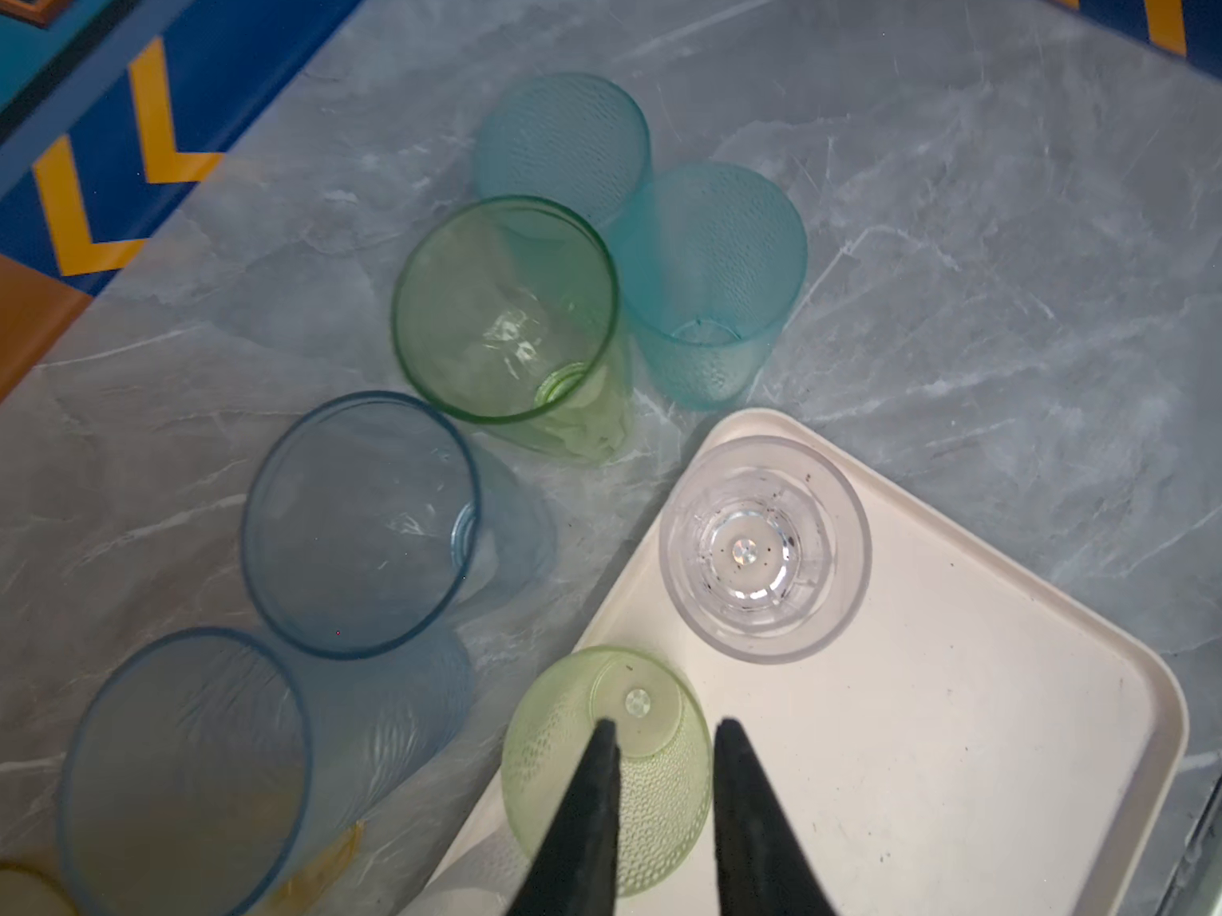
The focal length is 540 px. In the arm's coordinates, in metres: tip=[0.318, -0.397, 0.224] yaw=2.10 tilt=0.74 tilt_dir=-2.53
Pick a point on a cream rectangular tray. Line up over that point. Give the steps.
Cream rectangular tray: at (970, 745)
Spot straight below the gripper: (684, 676)
Offset right in the image ≈ 0.142 m
Offset up in the image ≈ -0.042 m
Image right, in the arm's axes = (cos(yaw), sin(yaw)) = (cos(2.10), sin(2.10)) = (-0.505, 0.863)
Image up, in the arm's axes = (-sin(yaw), cos(yaw)) = (-0.863, -0.505)
Move = offset right × image right + offset up × image up = 0.142 × (-0.505, 0.863) + (-0.042) × (-0.863, -0.505) = (-0.035, 0.144) m
Target = tip + move = (0.318, -0.397) + (-0.035, 0.144) = (0.283, -0.253) m
Length of the move = √((-0.035)² + 0.144²) = 0.148 m
Lined up to begin with (within 0.02 m)? 0.148 ≥ 0.02, so no
